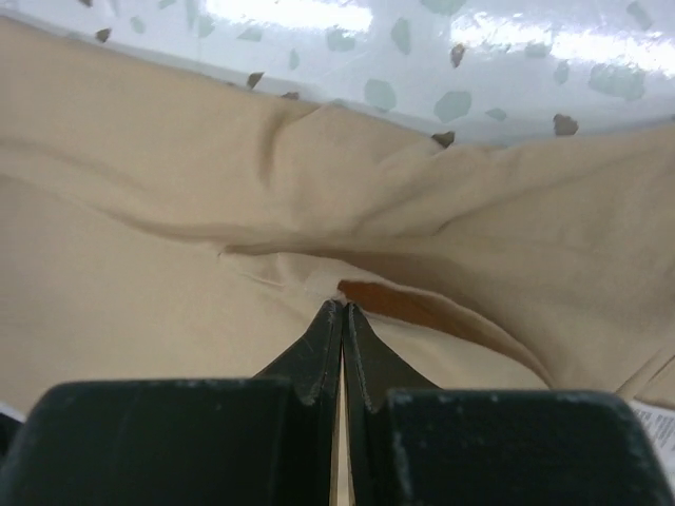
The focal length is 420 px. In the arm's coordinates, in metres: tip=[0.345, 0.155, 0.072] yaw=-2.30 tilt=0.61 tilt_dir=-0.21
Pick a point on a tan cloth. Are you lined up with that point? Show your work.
Tan cloth: at (186, 213)
Where the gripper would land, going straight down: (382, 256)
Gap right in the picture ≈ -0.119 m
Gap up in the picture ≈ 0.010 m
Picture right, in the arm's axes = (cos(yaw), sin(yaw)) = (cos(-2.30), sin(-2.30)) = (-0.666, -0.746)
Picture up, in the arm's axes = (-sin(yaw), cos(yaw)) = (0.746, -0.666)
Move = gap right * picture right + gap up * picture up = -0.119 * (-0.666, -0.746) + 0.010 * (0.746, -0.666) = (0.087, 0.082) m
Target = tip + move = (0.345, 0.155) + (0.087, 0.082) = (0.432, 0.237) m
Distance to move = sqrt(0.087^2 + 0.082^2) = 0.120 m
Lined up (within 0.02 m)? 0.120 >= 0.02, so no
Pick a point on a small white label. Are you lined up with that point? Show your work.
Small white label: at (657, 421)
Where the gripper would land, going straight down: (382, 256)
Gap right in the picture ≈ 0.133 m
Gap up in the picture ≈ -0.070 m
Picture right, in the arm's axes = (cos(yaw), sin(yaw)) = (cos(-2.30), sin(-2.30)) = (-0.666, -0.746)
Picture up, in the arm's axes = (-sin(yaw), cos(yaw)) = (0.746, -0.666)
Move = gap right * picture right + gap up * picture up = 0.133 * (-0.666, -0.746) + (-0.070) * (0.746, -0.666) = (-0.141, -0.053) m
Target = tip + move = (0.345, 0.155) + (-0.141, -0.053) = (0.204, 0.102) m
Distance to move = sqrt((-0.141)^2 + (-0.053)^2) = 0.151 m
Lined up (within 0.02 m)? 0.151 >= 0.02, so no
